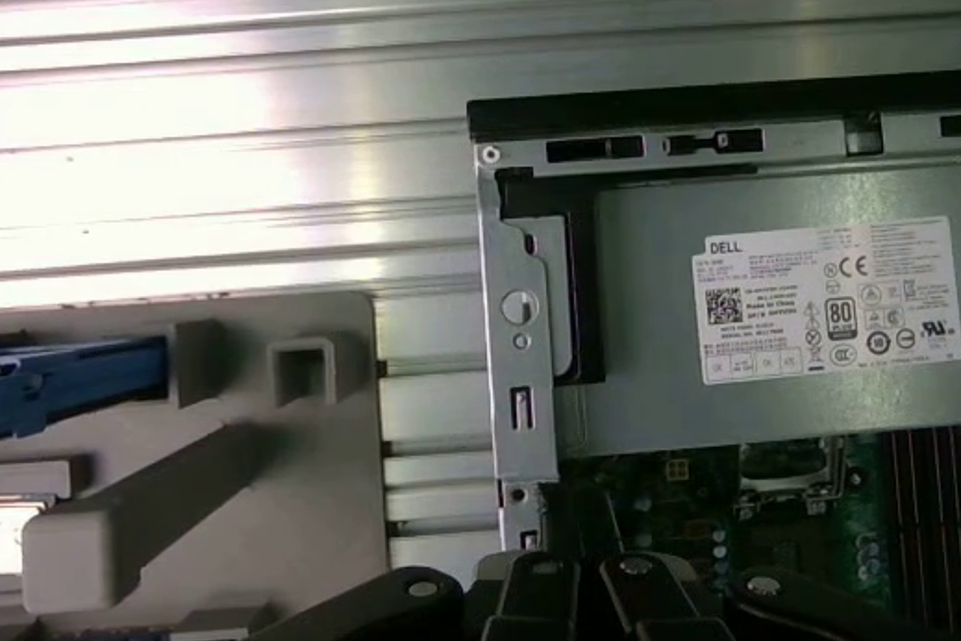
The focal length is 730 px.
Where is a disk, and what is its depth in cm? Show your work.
Pixel: (52, 389)
Opposite edges: (47, 346), (57, 421)
Size in pixels = √((57 - 47)² + (421 - 346)²) = 76 px
Physical size ≈ 2.6 cm
Depth = focal length · physical size / size in pixels = 730 · 2.6 / 76 = 25.0 cm
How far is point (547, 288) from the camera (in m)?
0.198
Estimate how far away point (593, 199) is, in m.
0.205
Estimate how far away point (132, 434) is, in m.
0.356
